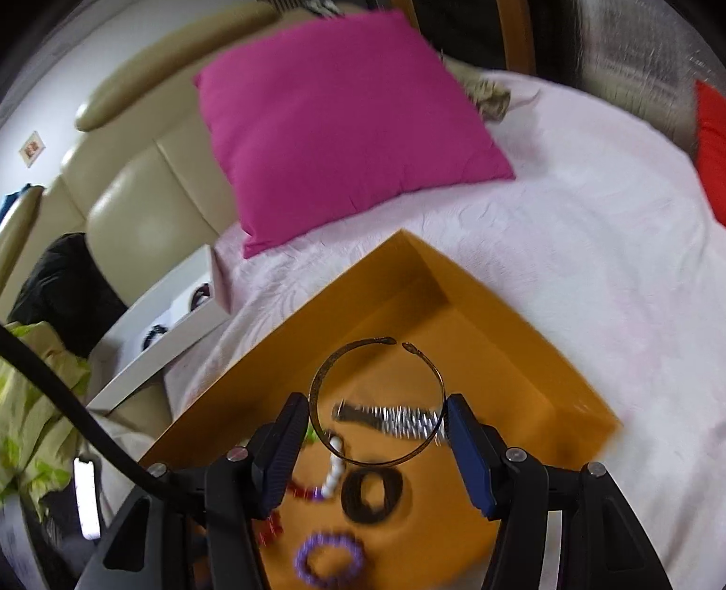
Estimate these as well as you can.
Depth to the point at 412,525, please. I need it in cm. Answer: 14.5 cm
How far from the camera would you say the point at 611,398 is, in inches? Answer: 5.8 in
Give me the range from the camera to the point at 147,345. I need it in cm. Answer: 34.7 cm
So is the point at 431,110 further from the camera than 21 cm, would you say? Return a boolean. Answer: true
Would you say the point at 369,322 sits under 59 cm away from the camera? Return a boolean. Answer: true
